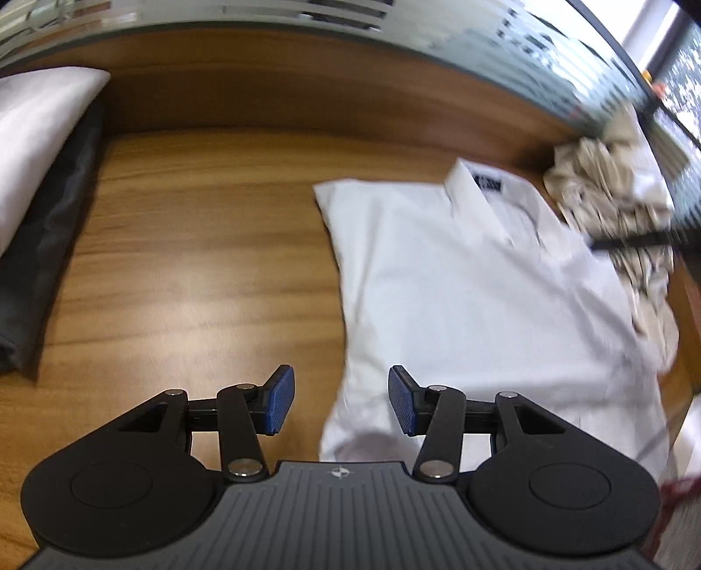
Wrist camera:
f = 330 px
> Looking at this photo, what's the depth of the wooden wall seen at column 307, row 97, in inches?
Somewhere near 13.4 inches.
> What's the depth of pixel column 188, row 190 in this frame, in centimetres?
Depth: 28.4 centimetres.
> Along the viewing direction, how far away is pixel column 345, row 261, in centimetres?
It's roughly 27.3 centimetres from the lens.
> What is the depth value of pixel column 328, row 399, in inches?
It's 8.8 inches away.
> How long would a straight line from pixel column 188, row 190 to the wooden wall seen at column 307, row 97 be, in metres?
Approximately 0.182 metres.
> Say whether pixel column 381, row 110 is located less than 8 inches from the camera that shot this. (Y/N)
N.
